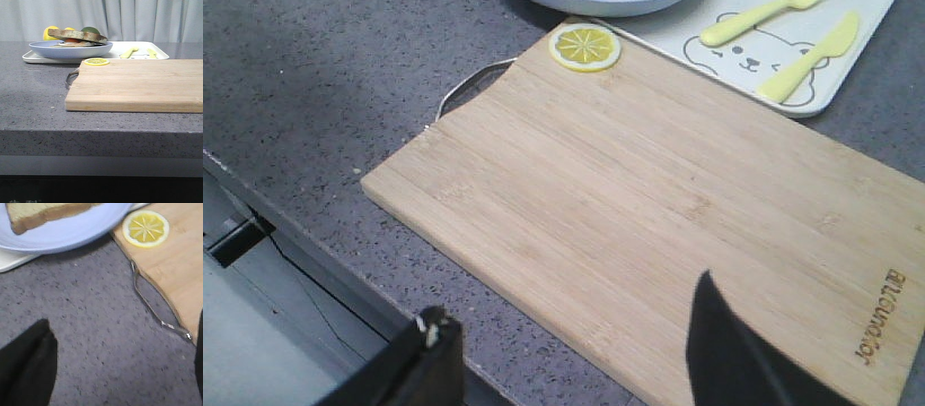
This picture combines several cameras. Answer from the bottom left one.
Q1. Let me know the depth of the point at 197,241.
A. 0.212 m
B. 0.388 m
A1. B

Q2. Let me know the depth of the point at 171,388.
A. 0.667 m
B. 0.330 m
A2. B

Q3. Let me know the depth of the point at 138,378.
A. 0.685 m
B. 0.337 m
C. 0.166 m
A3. B

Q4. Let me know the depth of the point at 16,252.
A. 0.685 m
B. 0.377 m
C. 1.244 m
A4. B

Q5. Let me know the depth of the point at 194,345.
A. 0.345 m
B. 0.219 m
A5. A

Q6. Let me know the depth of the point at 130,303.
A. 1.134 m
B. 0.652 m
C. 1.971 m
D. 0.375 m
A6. D

